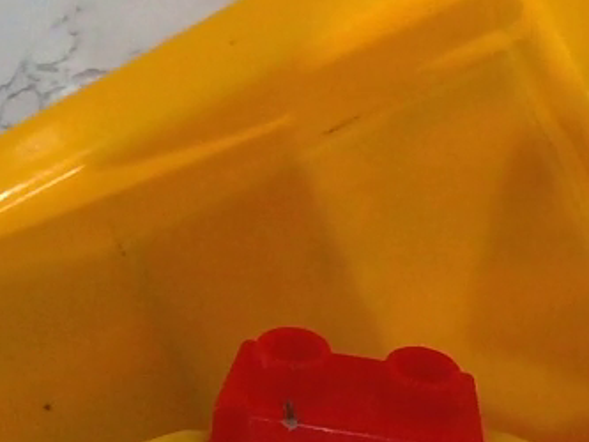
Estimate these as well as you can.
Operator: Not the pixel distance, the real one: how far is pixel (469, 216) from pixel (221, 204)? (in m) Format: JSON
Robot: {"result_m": 0.056}
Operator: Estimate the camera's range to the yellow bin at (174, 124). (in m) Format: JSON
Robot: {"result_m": 0.087}
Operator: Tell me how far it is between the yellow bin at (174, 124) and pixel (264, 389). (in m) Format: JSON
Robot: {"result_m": 0.034}
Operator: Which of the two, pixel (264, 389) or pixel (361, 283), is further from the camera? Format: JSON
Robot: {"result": "pixel (361, 283)"}
